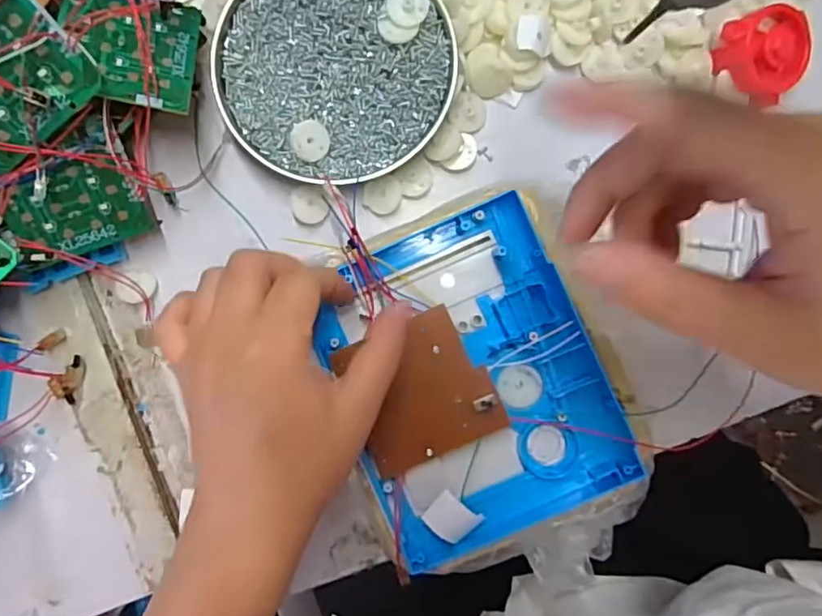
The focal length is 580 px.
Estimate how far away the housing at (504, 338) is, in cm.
30.9
